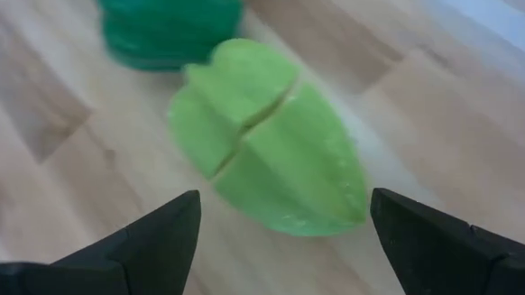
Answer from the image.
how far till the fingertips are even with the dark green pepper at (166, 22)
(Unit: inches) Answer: Roughly 1.0 in ahead of the tips.
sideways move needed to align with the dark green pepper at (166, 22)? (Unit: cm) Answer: Roughly 4.6 cm to the left.
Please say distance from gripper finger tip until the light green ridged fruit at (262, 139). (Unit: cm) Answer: It's 3.1 cm.
